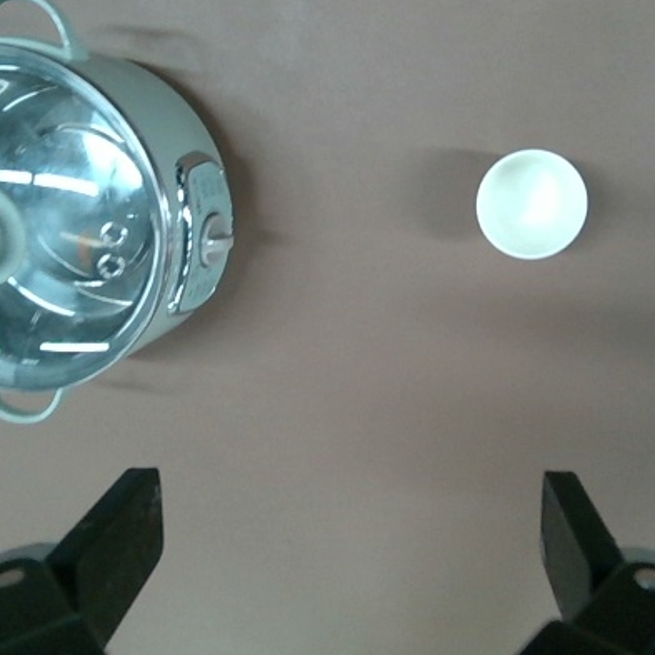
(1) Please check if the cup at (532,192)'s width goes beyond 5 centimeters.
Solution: Yes
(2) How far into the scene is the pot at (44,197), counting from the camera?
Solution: About 49.6 centimeters
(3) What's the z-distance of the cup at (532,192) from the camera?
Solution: About 47.5 centimeters
